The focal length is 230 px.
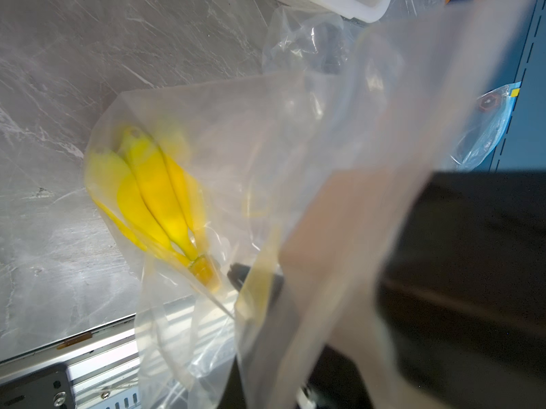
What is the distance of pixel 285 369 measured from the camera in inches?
2.71

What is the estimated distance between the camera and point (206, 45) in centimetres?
26.6

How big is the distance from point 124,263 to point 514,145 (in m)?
0.786

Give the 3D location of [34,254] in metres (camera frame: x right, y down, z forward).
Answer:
(-0.242, 0.047, 0.218)

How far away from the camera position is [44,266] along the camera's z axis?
0.225 metres

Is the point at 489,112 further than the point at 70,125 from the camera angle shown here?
Yes

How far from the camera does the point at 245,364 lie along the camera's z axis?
7.0cm

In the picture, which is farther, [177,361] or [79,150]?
[177,361]

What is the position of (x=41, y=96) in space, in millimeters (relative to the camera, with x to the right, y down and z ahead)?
(-211, -92, 194)

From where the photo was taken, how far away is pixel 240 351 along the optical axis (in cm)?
7.6

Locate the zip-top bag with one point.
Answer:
[258, 141]

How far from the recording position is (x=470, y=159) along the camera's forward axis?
502mm

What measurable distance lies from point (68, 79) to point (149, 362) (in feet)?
1.119

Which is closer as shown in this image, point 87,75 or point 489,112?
point 87,75

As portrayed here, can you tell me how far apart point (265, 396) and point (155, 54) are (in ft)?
0.968

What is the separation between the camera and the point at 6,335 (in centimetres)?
22.1

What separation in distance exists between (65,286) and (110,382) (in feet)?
0.487

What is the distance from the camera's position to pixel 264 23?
0.301 metres
